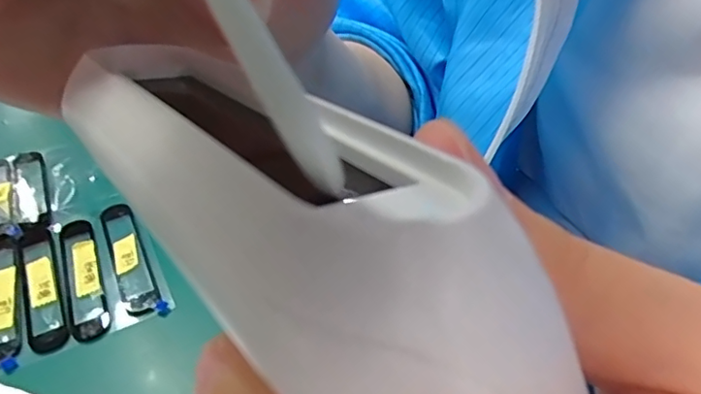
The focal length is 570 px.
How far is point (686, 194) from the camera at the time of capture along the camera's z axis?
0.179 meters

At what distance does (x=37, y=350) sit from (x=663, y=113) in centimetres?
25.6

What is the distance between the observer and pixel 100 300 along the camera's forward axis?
0.851 feet

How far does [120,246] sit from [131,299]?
0.035 m

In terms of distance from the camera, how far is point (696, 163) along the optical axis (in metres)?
0.175

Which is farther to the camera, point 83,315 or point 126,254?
point 126,254

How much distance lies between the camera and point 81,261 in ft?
0.909

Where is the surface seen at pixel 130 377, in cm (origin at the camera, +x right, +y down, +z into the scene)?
(-8.7, 7.2, 23.0)

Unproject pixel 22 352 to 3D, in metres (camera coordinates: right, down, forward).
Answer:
(-0.134, 0.064, 0.240)

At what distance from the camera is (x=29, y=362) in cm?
23.7

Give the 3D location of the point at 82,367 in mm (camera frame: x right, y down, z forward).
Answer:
(-108, 69, 234)

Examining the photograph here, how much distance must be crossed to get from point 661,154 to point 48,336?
0.251 m

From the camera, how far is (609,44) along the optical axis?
19.2 centimetres

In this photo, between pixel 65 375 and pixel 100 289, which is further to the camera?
pixel 100 289

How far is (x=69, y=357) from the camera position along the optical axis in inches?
9.41

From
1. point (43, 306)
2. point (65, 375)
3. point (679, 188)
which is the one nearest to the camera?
point (679, 188)

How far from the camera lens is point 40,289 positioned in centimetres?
26.5

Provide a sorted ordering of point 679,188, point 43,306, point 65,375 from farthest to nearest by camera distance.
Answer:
point 43,306 → point 65,375 → point 679,188

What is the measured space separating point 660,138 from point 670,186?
1.6cm

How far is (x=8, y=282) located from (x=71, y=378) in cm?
6.9

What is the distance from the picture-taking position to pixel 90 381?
9.00 inches

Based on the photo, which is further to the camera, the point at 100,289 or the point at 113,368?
the point at 100,289

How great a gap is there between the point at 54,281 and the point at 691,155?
26.5 cm
